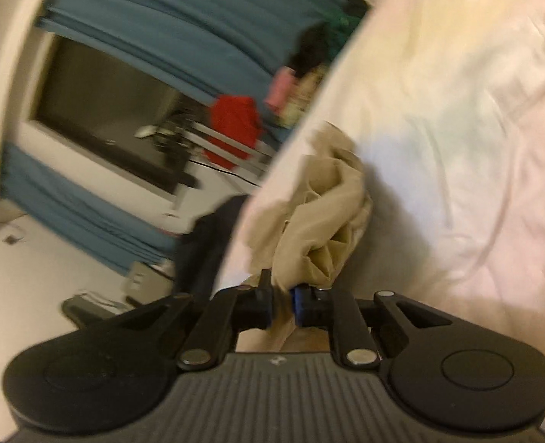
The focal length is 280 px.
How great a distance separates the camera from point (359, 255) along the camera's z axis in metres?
0.298

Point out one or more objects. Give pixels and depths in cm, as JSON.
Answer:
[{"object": "dark garment", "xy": [206, 238], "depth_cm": 69.9}, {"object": "red garment", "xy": [235, 131], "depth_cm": 130.6}]

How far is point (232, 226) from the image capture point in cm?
74.5

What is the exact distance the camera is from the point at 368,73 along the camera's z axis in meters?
0.434

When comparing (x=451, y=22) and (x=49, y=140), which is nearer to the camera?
(x=451, y=22)

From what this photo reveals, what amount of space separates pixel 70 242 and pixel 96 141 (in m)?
0.842

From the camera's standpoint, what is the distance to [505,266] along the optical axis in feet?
0.465

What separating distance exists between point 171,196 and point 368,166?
1.771m

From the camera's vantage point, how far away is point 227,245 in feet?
2.368

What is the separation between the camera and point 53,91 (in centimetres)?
152.3

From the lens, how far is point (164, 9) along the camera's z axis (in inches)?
47.50

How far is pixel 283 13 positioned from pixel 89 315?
2.195 metres

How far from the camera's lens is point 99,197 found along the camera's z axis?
1.809 m

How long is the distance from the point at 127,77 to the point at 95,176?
2.418ft

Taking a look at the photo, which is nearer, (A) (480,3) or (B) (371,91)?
(A) (480,3)

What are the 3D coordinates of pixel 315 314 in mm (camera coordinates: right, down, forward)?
(14, 32, 93)

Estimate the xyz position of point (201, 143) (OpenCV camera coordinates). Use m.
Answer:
(-0.301, -0.328, 1.143)

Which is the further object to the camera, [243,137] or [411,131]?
[243,137]
